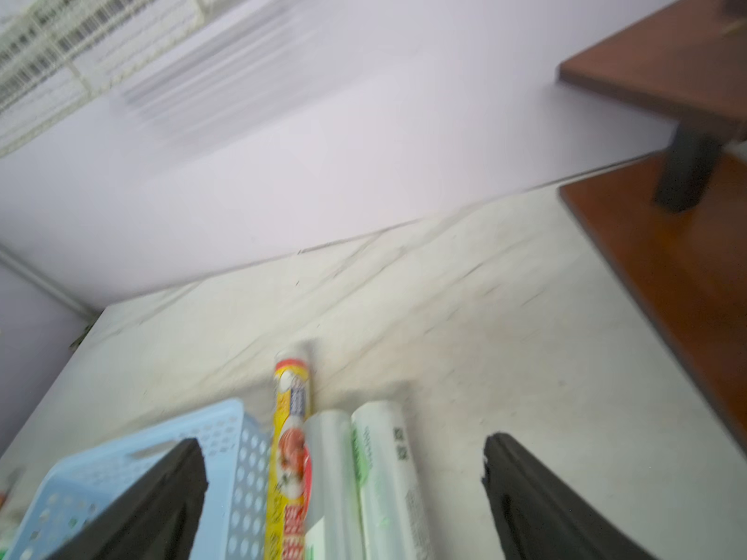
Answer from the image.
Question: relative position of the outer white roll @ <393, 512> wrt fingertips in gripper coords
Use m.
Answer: Right by 0.039 m, down by 0.179 m and forward by 0.081 m

